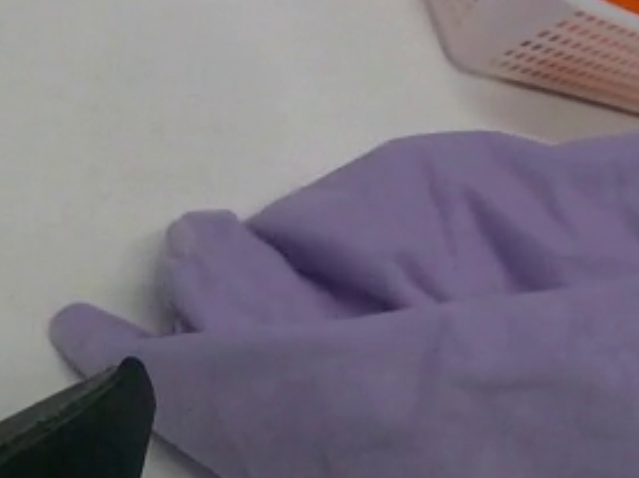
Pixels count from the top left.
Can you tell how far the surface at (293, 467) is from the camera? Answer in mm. 293 millimeters
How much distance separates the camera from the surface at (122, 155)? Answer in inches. 15.3 inches
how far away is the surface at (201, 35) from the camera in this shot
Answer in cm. 45.2 centimeters
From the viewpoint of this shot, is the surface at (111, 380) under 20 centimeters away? yes
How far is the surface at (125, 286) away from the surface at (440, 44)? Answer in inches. 11.9 inches
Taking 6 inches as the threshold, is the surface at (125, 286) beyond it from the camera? yes
